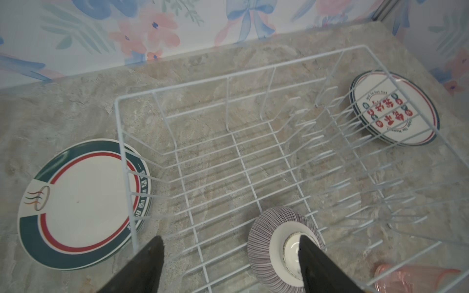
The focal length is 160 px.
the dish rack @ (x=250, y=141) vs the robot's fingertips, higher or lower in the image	higher
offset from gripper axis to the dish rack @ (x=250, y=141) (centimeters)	4.4 to the right / 5.0 down
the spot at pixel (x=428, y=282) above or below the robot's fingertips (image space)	below
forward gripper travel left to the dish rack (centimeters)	25.3
